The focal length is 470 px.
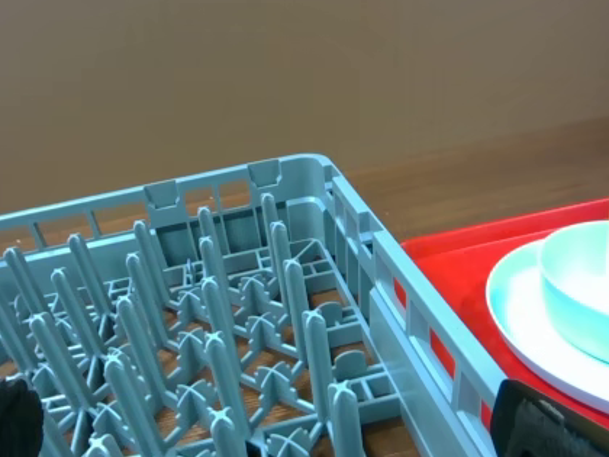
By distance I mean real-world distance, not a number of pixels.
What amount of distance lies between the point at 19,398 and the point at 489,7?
63.6 centimetres

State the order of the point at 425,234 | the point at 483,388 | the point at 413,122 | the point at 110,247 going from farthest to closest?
the point at 413,122 > the point at 425,234 > the point at 110,247 > the point at 483,388

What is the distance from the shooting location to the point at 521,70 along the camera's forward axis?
0.624 metres

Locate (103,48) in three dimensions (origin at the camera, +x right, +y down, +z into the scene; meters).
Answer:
(-0.223, -0.199, 0.507)

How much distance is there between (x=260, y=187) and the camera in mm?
435

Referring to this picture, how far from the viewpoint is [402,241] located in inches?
17.30

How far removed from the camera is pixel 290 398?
0.293m

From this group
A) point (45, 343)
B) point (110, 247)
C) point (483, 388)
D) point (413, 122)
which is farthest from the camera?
point (413, 122)

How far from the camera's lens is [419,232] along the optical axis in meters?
0.482

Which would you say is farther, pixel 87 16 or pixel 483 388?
pixel 87 16

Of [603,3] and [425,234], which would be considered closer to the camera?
[425,234]

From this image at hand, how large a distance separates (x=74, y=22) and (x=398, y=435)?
50.4 cm

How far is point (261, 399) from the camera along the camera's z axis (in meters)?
0.290

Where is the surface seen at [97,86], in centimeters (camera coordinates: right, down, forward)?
(-23.7, -16.3, 52.4)

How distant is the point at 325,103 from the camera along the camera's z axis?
0.590 metres

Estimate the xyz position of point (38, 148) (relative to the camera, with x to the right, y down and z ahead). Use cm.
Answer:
(-31.9, -9.6, 54.0)

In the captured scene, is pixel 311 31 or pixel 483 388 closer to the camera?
pixel 483 388

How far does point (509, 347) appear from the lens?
0.327 m

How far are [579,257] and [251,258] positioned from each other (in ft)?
0.879

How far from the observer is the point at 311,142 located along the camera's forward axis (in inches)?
23.96

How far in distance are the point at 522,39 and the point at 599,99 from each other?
0.154 metres

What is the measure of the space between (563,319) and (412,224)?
0.668ft

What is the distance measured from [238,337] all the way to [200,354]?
0.036 meters
